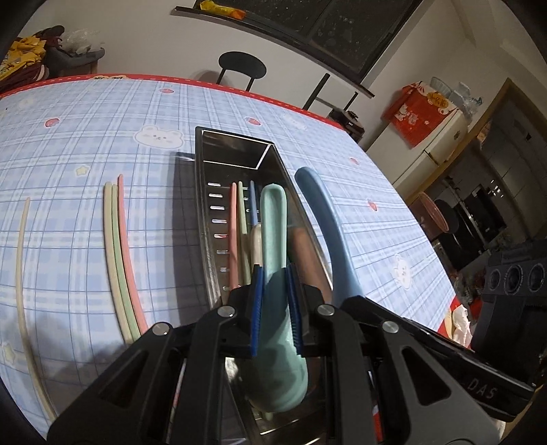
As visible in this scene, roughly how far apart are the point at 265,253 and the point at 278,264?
11 mm

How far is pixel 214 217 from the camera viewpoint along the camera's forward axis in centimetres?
19.1

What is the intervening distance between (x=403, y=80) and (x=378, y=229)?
1863mm

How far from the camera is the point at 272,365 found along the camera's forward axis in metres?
0.092

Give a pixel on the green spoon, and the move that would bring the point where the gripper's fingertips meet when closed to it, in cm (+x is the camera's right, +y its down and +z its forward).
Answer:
(275, 226), offset (0.2, -3.1, 0.3)

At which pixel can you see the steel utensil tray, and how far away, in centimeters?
(235,138), 22.2 centimeters

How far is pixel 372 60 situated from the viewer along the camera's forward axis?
123.9 cm

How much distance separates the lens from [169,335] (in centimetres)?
6.3

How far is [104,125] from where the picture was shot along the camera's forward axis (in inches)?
7.46

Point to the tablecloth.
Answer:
[85,137]

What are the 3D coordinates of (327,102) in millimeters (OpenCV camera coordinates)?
(401, -874, 1372)

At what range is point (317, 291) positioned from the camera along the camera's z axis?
0.097 m

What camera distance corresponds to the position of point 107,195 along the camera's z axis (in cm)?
14.1

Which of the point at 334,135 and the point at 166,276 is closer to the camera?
the point at 166,276

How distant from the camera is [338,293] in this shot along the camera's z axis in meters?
0.112

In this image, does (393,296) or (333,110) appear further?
(333,110)

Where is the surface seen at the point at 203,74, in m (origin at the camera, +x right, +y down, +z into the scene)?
(-0.391, -0.814, 0.931)

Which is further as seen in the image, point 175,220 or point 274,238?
point 175,220

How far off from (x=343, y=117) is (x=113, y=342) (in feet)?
4.662

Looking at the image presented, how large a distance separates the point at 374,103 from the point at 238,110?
1.701m
